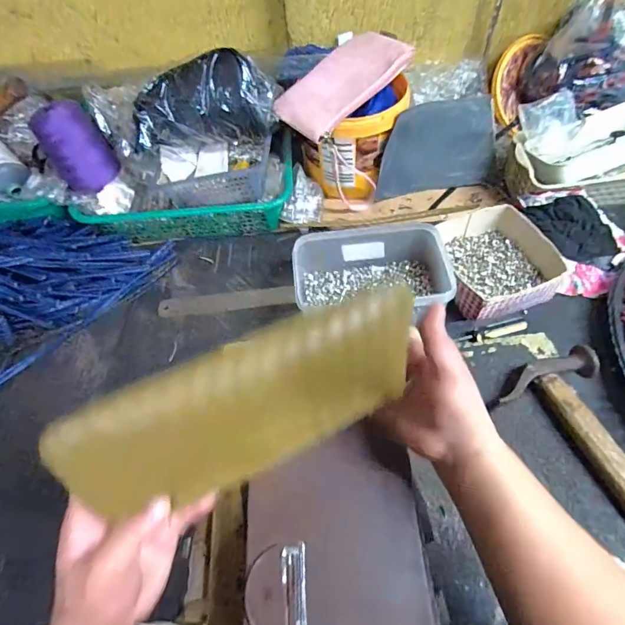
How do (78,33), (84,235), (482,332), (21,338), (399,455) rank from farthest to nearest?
(78,33) → (84,235) → (21,338) → (482,332) → (399,455)

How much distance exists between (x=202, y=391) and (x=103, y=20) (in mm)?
781

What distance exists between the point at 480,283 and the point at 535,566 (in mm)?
376

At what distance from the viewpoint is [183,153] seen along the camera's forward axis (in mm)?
623

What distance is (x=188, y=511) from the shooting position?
0.263 meters

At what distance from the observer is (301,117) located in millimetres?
603

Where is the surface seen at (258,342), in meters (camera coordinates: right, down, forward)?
(-0.027, 0.015, 0.205)

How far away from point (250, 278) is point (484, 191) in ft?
1.416

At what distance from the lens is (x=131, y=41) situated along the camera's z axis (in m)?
0.714

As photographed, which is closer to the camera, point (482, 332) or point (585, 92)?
point (482, 332)

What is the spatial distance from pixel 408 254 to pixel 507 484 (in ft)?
1.240

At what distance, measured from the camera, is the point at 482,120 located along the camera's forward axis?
68.5 centimetres

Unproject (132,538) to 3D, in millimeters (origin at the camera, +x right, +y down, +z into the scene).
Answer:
(-101, 127, 227)

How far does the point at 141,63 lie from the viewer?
0.741 metres

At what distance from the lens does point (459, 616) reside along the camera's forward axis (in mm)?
348

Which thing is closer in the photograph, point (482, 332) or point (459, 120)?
point (482, 332)

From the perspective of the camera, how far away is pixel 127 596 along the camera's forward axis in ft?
0.758

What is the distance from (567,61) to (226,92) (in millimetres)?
547

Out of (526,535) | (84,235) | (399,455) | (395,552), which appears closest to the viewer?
(526,535)

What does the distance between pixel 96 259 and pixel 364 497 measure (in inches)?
20.29

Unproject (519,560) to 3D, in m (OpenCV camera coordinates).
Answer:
(0.129, 0.154, 0.250)

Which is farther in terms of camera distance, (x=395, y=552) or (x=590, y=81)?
(x=590, y=81)

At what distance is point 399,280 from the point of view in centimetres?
58.0
